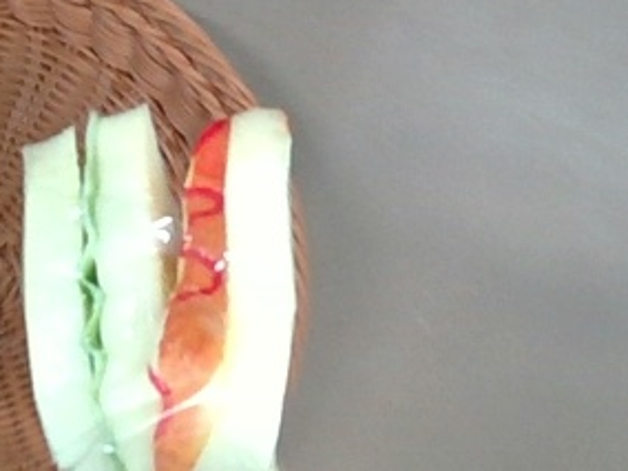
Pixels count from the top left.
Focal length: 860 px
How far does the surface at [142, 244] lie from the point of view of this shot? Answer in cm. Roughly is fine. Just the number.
14
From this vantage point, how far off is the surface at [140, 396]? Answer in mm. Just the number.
135
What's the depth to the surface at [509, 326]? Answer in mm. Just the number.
412
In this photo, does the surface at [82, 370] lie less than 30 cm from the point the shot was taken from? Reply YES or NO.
YES.
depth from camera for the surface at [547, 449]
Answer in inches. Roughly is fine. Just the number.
17
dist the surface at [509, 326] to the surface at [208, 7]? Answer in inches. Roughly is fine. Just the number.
8
